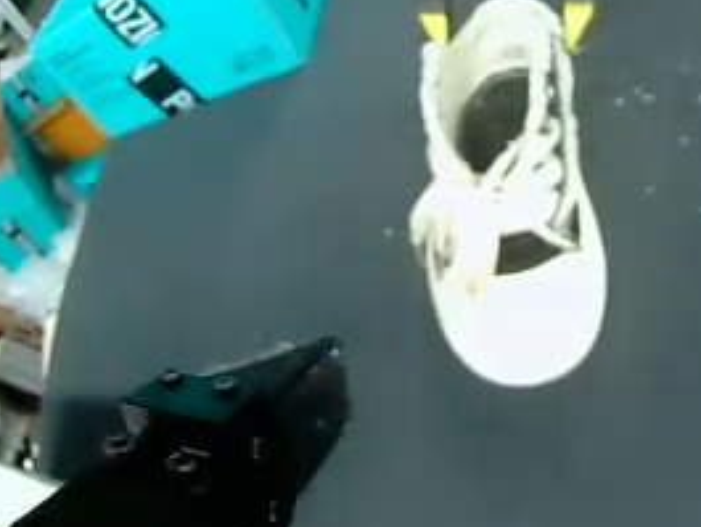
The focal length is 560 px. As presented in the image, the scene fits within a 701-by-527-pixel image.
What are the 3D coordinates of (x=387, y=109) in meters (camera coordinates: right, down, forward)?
(0.027, -0.120, 0.433)

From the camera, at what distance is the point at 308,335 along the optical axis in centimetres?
38.0

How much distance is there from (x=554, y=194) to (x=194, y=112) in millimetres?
415

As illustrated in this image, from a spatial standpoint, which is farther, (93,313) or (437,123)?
(93,313)

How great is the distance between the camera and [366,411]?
33.8cm

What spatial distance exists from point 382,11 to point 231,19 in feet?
0.478

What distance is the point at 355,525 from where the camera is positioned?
312mm

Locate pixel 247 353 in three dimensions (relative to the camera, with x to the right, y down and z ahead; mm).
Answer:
(-77, 65, 398)

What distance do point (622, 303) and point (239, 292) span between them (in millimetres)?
273

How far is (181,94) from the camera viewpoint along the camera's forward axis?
54.5 centimetres

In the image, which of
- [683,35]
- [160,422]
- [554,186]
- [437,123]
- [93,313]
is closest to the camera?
[160,422]

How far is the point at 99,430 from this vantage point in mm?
438

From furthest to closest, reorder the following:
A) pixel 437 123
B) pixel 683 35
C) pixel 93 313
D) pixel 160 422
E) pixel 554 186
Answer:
pixel 93 313 → pixel 683 35 → pixel 437 123 → pixel 554 186 → pixel 160 422

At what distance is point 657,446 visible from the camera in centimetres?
25.0

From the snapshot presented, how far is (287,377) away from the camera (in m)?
0.099

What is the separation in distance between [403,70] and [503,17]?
0.109m

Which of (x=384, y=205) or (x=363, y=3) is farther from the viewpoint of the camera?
(x=363, y=3)

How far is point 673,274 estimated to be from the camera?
0.279 m

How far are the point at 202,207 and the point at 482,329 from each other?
29.9 centimetres

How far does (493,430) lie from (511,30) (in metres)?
0.263

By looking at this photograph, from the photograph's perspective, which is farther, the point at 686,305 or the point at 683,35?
the point at 683,35

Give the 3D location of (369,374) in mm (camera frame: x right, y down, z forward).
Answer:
(9, 69, 346)

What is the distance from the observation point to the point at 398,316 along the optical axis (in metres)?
0.353
